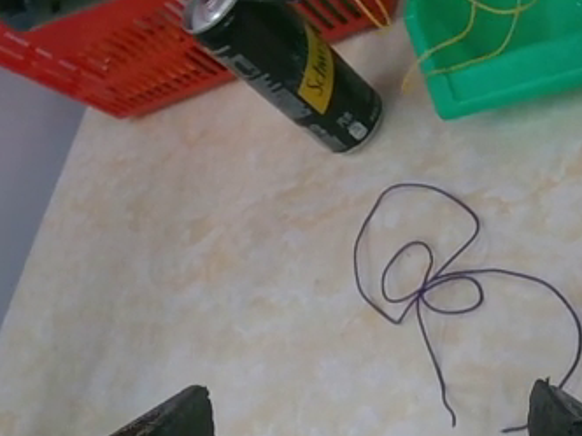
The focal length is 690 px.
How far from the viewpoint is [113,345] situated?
0.649 m

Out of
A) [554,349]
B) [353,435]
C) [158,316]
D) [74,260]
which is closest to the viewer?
[554,349]

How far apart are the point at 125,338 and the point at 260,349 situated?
183 millimetres

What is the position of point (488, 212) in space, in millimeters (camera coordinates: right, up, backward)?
(121, 4, -415)

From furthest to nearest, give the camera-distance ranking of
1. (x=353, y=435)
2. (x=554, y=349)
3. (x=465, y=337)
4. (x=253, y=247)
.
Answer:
(x=253, y=247) → (x=353, y=435) → (x=465, y=337) → (x=554, y=349)

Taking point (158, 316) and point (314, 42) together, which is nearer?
point (314, 42)

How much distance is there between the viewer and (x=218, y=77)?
69.1 centimetres

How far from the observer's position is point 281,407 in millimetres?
467

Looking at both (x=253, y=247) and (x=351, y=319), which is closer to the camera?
(x=351, y=319)

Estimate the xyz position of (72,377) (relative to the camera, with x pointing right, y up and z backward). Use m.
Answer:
(-0.207, -0.153, -0.674)

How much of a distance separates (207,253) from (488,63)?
11.77 inches

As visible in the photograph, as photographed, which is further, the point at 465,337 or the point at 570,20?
the point at 570,20

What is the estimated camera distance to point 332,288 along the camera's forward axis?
0.481m

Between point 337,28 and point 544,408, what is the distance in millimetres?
492

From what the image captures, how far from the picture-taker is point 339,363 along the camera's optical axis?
447 mm

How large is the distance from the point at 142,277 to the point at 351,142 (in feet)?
0.852

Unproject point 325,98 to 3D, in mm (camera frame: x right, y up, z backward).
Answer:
(25, 80, -482)

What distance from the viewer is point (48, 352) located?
2.392 feet

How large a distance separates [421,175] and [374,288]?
3.28 inches

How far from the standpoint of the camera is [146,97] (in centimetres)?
75.1

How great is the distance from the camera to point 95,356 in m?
0.662

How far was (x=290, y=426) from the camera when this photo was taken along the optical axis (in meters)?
0.454

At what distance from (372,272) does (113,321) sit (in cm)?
30.7
